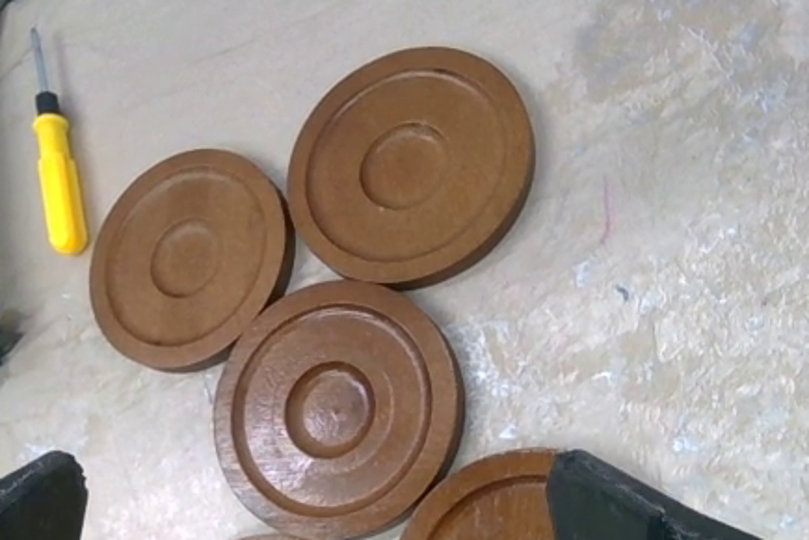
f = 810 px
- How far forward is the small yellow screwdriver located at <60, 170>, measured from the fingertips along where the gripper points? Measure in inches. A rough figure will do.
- 11 inches.
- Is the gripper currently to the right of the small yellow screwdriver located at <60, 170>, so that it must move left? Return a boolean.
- True
